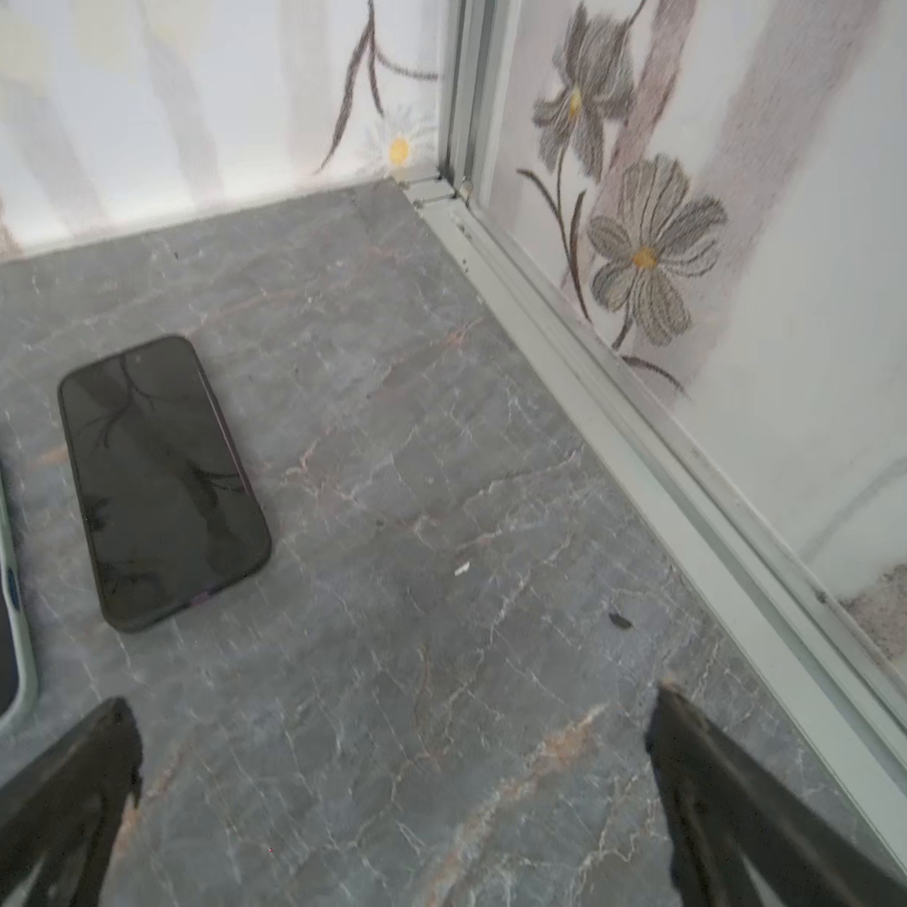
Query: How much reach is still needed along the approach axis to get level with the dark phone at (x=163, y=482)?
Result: Around 15.0 cm
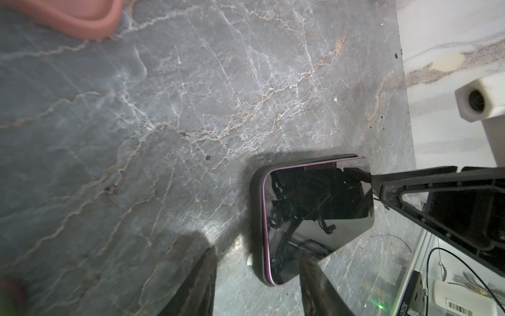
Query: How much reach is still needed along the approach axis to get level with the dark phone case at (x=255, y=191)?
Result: Around 3.0 cm
